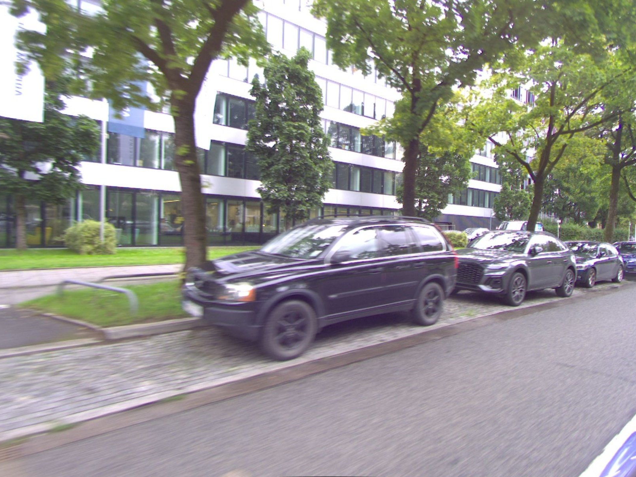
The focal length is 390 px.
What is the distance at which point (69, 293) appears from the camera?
6.66 metres

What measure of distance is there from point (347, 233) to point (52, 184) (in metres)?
15.5

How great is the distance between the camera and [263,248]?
6108mm

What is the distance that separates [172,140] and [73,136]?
12.5 m

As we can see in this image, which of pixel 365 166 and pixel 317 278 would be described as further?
pixel 365 166

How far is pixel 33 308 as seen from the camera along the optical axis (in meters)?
6.36

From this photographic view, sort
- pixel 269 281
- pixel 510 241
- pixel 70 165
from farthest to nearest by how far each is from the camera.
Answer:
pixel 70 165 > pixel 510 241 > pixel 269 281

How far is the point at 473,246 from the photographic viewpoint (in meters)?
9.75

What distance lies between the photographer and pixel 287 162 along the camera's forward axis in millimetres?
22668

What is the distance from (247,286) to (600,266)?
40.8 ft

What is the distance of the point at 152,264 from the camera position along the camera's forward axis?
1148cm

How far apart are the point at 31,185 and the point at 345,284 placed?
17.0m

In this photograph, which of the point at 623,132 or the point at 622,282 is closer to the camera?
the point at 622,282

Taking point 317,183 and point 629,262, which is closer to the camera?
point 629,262

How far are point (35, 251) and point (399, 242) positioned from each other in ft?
53.7

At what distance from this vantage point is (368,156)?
34.4m

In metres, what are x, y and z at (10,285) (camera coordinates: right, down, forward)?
(-5.91, 0.87, 7.81)

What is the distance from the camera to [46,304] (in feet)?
20.8

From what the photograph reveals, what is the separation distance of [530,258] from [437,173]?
2325 centimetres

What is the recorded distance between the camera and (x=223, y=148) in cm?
2651

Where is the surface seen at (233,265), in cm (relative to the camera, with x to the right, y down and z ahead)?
(-106, 32, 499)

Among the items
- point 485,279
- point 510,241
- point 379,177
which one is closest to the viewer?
point 485,279

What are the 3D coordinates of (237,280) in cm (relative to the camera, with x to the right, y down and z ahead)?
(-93, 47, 463)
